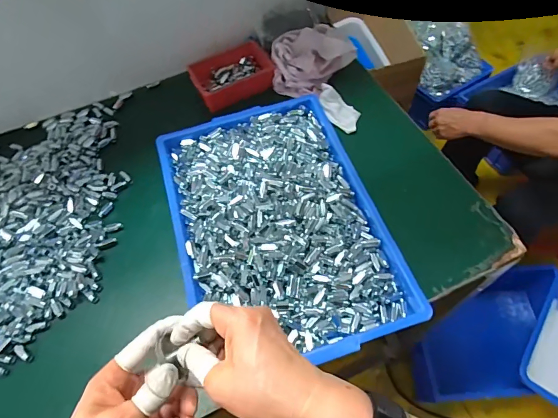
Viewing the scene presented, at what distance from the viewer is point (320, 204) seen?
568 millimetres

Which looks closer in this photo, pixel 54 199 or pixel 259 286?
pixel 259 286

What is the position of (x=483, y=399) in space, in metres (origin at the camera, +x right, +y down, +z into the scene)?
(0.630, 0.586, 1.172)

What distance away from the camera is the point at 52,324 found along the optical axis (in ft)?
1.778

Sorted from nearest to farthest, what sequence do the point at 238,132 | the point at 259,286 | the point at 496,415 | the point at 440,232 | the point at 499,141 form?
the point at 259,286, the point at 440,232, the point at 238,132, the point at 499,141, the point at 496,415

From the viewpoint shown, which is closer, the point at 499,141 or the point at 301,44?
the point at 301,44

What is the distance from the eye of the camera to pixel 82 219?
2.028 ft

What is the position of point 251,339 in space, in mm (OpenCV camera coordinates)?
(-20, 93, 271)

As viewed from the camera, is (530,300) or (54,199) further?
(530,300)

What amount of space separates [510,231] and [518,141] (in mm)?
505

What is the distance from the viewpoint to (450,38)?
61.97 inches

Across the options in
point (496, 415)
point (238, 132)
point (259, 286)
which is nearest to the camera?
point (259, 286)

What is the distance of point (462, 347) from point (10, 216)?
1.243 m

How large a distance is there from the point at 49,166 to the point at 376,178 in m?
0.571

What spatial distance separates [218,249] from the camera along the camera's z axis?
0.533 metres

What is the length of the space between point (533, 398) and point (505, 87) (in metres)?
1.283

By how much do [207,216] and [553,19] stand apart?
2465mm

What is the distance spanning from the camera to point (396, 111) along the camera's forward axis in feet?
2.230

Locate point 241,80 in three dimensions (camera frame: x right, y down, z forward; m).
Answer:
(-0.072, -0.250, 0.740)

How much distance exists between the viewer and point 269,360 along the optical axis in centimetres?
26.3

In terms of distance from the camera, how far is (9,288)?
54.7cm

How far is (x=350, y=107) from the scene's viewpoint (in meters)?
0.707

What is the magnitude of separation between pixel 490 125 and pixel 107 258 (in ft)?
3.086
